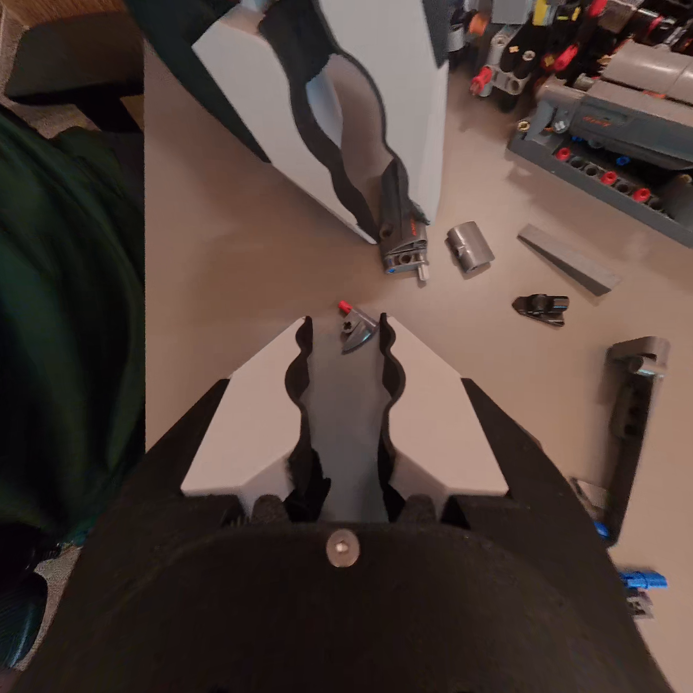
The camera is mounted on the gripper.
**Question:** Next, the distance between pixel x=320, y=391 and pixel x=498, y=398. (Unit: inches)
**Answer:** 3.5 in

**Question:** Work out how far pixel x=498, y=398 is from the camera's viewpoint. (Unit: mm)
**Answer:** 141 mm

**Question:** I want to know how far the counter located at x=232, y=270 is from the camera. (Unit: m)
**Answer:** 0.177 m

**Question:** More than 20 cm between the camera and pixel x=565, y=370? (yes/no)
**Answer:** No

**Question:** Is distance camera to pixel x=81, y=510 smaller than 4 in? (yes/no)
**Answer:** No

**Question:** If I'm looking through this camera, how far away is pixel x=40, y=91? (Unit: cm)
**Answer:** 32.0 cm

